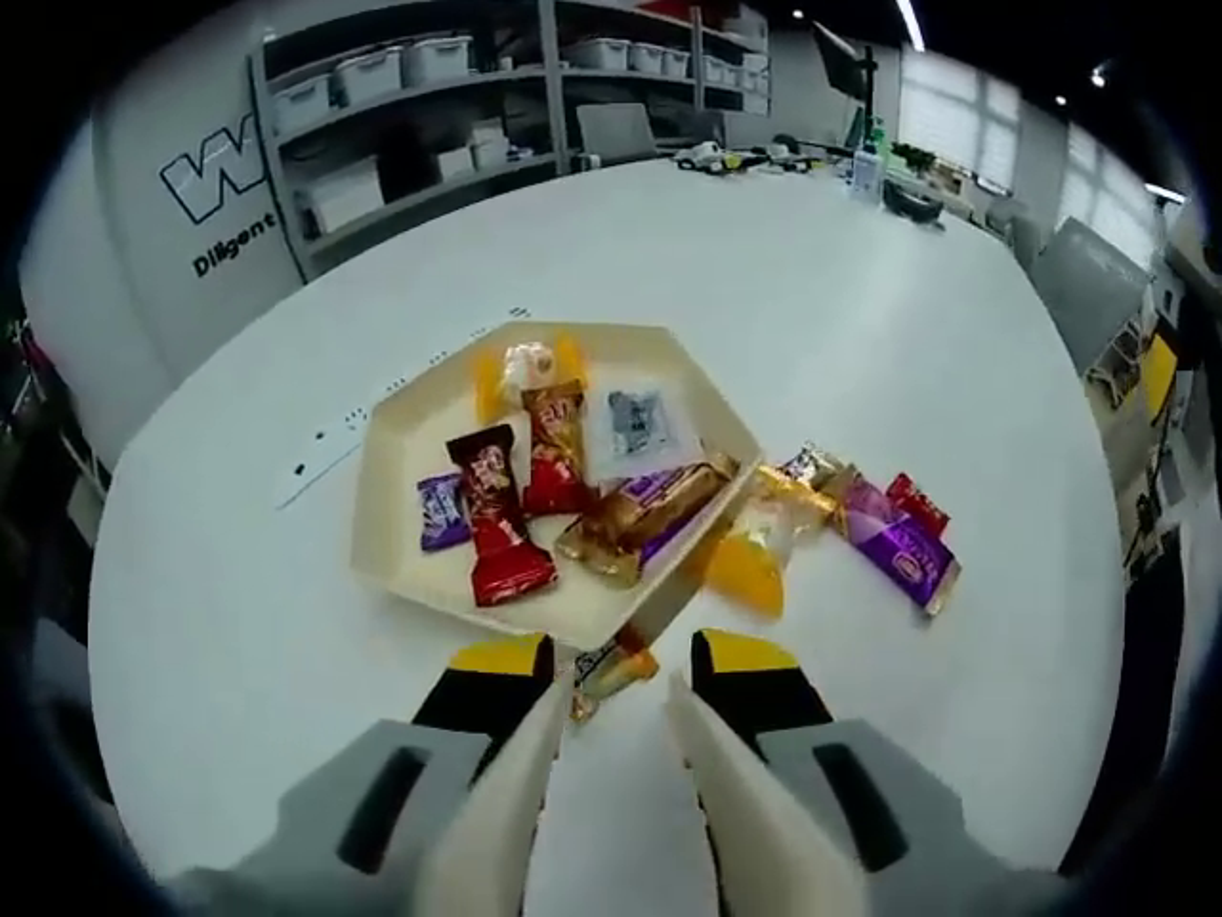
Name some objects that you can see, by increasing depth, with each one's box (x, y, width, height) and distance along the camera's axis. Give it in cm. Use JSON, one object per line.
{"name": "small purple candy packet", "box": [834, 474, 126, 143], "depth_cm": 15.8}
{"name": "red candy bar", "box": [447, 424, 111, 184], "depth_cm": 16.4}
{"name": "red candy bar", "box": [886, 472, 63, 65], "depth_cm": 18.0}
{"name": "small purple candy packet", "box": [416, 472, 56, 80], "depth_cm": 18.3}
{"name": "clear desiccant packet", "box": [584, 378, 121, 105], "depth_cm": 21.1}
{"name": "beige octagonal tray", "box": [351, 321, 409, 329], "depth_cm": 23.1}
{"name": "white storage bin", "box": [306, 157, 78, 78], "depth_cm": 122.8}
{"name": "gray metal shelf", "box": [306, 153, 252, 103], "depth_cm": 125.8}
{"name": "white storage bin", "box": [435, 147, 39, 34], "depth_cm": 163.4}
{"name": "gray chair", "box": [577, 103, 80, 61], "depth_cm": 182.4}

